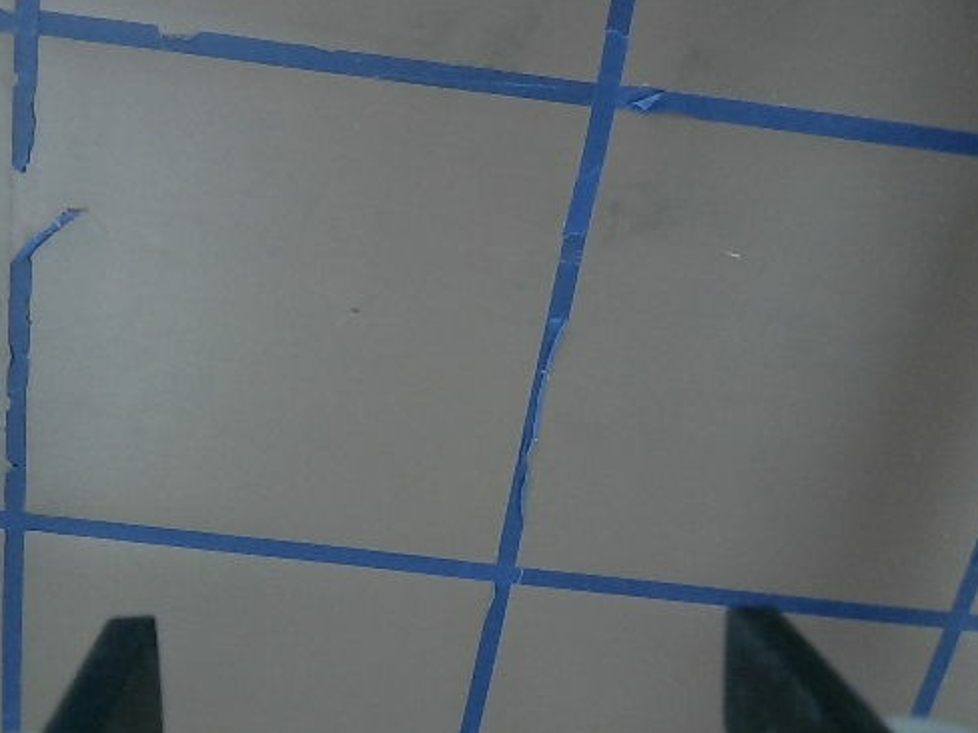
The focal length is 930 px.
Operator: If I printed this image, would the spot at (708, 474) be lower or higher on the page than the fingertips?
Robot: Higher
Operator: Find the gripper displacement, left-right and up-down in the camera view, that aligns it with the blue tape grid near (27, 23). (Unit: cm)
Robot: Left by 15.3cm, then up by 14.7cm
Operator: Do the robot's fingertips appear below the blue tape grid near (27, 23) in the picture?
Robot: Yes
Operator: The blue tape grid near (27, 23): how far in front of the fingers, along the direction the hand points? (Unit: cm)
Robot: 23.5cm
